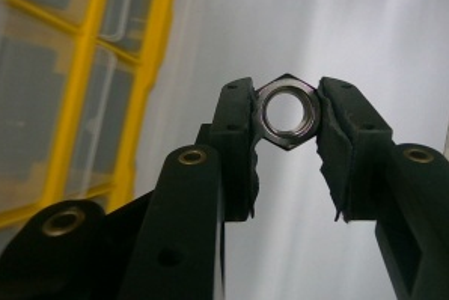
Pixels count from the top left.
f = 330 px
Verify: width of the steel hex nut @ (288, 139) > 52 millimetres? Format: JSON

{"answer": false}

